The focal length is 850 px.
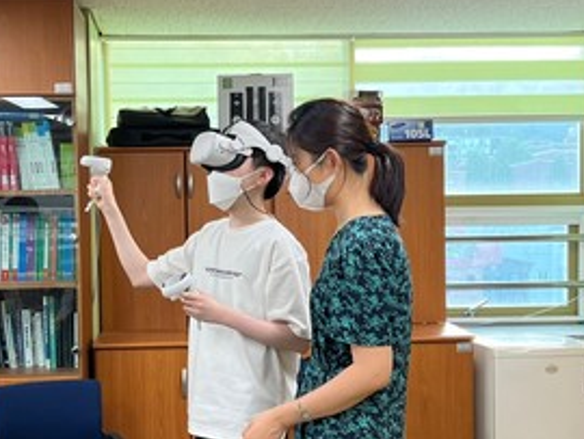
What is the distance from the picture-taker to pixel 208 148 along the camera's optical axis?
254 centimetres

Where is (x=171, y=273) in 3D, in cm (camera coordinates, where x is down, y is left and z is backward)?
(18, 39, -276)

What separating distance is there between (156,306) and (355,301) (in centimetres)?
236

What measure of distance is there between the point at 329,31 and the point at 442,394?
1.99 m

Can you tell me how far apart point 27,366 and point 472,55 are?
2913 mm

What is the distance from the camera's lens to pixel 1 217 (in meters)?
3.77

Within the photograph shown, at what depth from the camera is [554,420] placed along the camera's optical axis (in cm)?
394

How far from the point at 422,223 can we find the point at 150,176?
1346 millimetres

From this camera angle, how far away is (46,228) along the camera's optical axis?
150 inches

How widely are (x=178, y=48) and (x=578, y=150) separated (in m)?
2.32

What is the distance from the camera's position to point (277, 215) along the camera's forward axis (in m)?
4.12

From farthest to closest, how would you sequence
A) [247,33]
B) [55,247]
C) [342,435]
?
[247,33], [55,247], [342,435]

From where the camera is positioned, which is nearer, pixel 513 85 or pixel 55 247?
pixel 55 247

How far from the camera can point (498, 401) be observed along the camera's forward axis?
3.91 meters

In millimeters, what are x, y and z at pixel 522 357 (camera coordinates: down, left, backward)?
(634, -1046, -3926)

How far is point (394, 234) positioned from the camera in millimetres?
1978

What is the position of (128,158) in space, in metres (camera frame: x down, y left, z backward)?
(-0.29, 0.79, -4.08)

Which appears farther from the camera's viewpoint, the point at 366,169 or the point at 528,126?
the point at 528,126

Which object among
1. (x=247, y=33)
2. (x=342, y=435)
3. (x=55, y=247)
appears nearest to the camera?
(x=342, y=435)

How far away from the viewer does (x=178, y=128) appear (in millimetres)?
4118

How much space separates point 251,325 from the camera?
242cm

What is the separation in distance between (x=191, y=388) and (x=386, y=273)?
36.9 inches

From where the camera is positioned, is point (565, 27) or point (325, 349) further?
point (565, 27)
